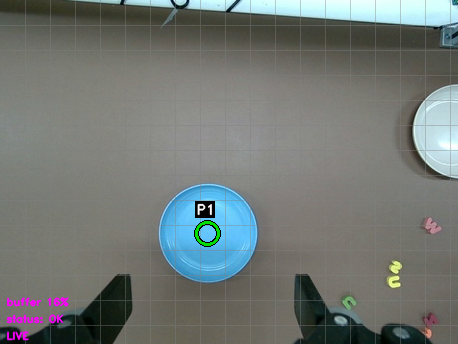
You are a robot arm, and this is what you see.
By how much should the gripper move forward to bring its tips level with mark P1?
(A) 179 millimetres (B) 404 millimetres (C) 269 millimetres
B

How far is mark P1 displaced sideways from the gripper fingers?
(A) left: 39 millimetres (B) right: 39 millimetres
A

